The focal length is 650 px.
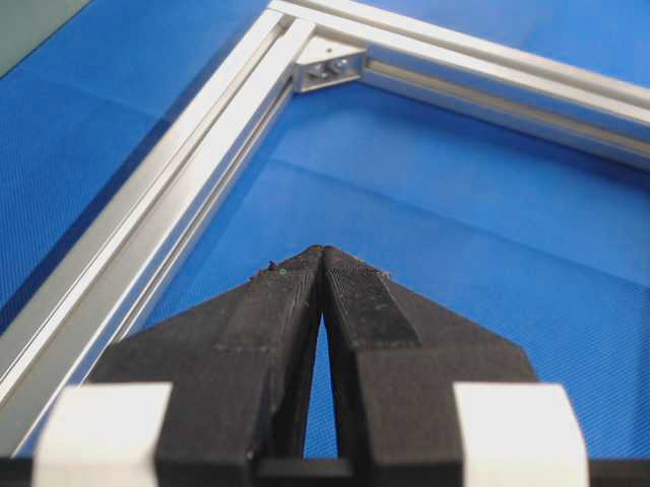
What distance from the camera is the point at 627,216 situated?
12.39 inches

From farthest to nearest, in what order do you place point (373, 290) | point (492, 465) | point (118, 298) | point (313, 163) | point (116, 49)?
point (116, 49), point (313, 163), point (118, 298), point (373, 290), point (492, 465)

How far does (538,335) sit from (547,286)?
27 millimetres

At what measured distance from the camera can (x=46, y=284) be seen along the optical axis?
231mm

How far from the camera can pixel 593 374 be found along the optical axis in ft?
0.84

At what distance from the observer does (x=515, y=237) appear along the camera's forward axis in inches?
11.76

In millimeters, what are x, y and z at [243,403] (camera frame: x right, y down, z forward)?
(-7, 17, 65)

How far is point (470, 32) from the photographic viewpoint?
0.40m

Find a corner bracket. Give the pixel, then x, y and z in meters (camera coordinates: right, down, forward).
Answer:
[330, 68], at (0.009, -0.090, 0.341)

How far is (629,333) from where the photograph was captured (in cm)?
27.1

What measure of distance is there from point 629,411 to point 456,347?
211mm

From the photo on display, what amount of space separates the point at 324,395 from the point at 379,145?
5.57 inches

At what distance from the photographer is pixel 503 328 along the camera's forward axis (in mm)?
267

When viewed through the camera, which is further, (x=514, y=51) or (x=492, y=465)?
(x=514, y=51)

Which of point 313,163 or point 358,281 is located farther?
point 313,163

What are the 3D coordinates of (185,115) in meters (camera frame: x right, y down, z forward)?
(-0.059, -0.057, 0.298)

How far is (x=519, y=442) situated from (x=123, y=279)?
0.20m

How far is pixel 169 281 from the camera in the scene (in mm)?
266
